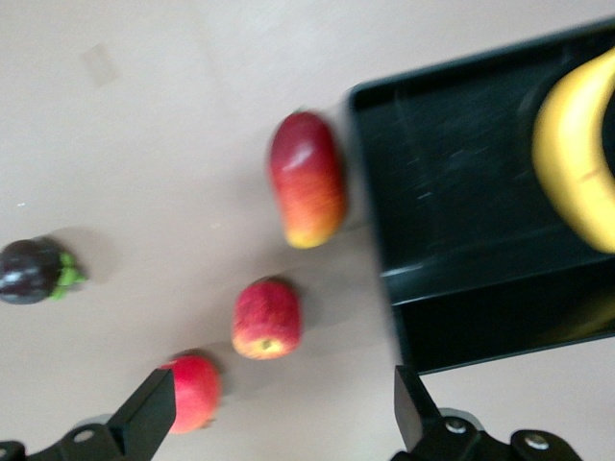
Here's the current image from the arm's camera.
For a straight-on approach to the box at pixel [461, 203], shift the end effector 16 cm right and 8 cm up.
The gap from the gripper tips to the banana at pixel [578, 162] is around 31 cm.
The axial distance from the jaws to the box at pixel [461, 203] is 21 cm.
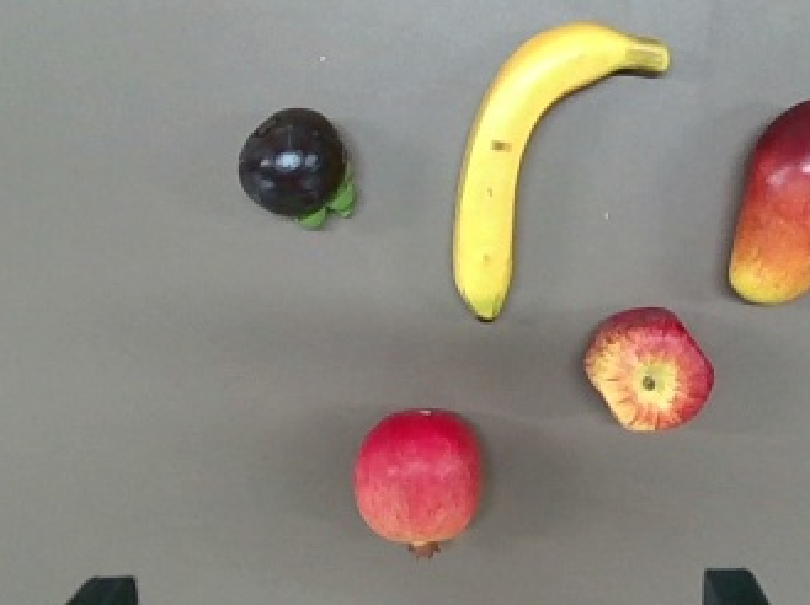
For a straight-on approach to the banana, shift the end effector 2 cm right and 7 cm up.
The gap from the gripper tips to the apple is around 38 cm.
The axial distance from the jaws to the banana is 38 cm.
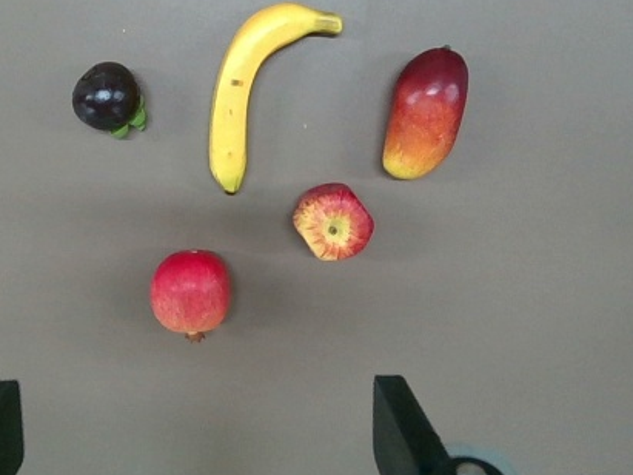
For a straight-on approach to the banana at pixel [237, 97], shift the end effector 1 cm right and 9 cm up.
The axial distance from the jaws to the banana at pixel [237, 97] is 38 cm.
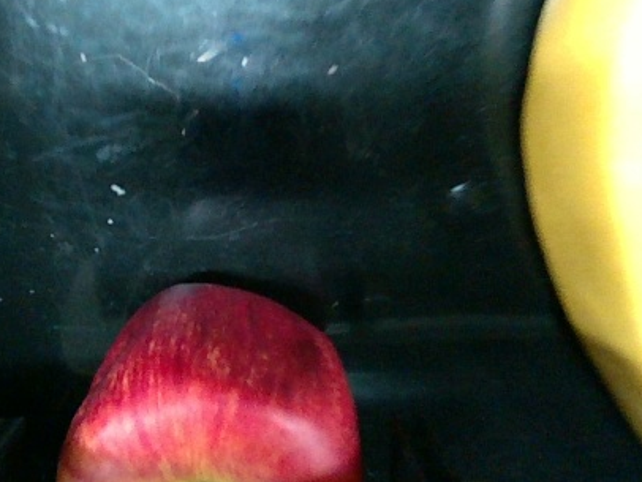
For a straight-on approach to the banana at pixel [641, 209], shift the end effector 10 cm right and 6 cm up.
